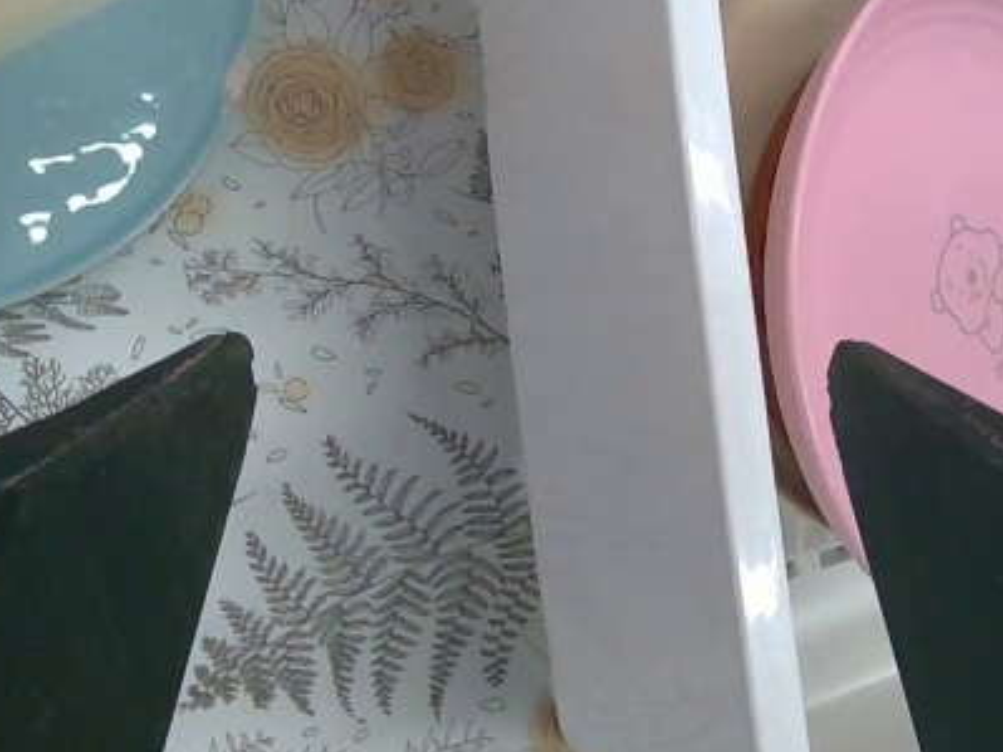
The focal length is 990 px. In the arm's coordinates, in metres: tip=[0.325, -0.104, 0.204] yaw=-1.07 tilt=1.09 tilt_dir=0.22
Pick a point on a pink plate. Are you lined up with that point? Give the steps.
Pink plate: pixel (1001, 202)
Spot straight below the gripper: (271, 369)
Offset right in the picture ≈ 0.186 m
Offset up in the picture ≈ 0.050 m
Picture right, in the arm's axes = (cos(yaw), sin(yaw)) = (cos(-1.07), sin(-1.07)) = (0.480, -0.877)
Picture up, in the arm's axes = (-sin(yaw), cos(yaw)) = (0.877, 0.480)
Move = offset right * picture right + offset up * picture up = 0.186 * (0.480, -0.877) + 0.050 * (0.877, 0.480) = (0.133, -0.139) m
New position = tip + move = (0.325, -0.104) + (0.133, -0.139) = (0.458, -0.243) m
Distance to move = sqrt(0.133^2 + (-0.139)^2) = 0.192 m
Lined up (within 0.02 m)? 0.192 >= 0.02, so no
